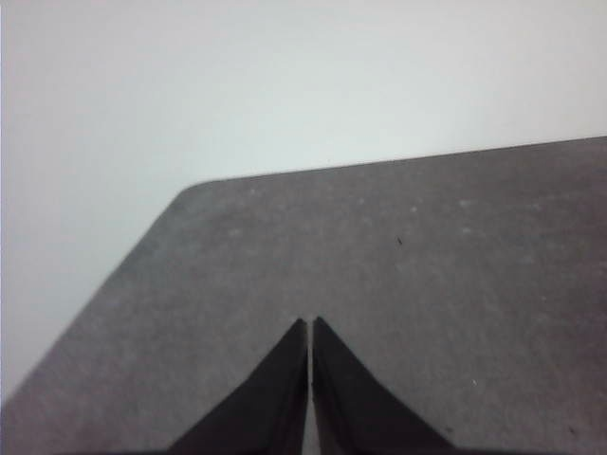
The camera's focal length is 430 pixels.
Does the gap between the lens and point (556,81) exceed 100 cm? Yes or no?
no

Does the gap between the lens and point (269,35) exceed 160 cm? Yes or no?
no

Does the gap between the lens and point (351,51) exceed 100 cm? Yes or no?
no

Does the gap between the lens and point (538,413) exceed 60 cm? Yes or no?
no

